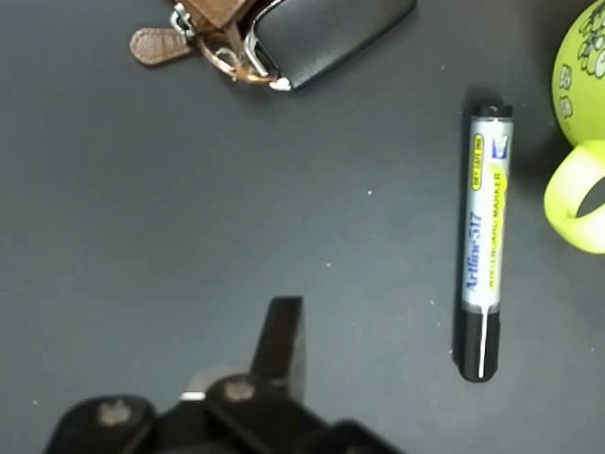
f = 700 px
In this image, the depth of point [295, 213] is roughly 31.8 centimetres.
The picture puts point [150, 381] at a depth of 33.4 centimetres.
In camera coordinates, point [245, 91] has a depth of 30.6 centimetres.
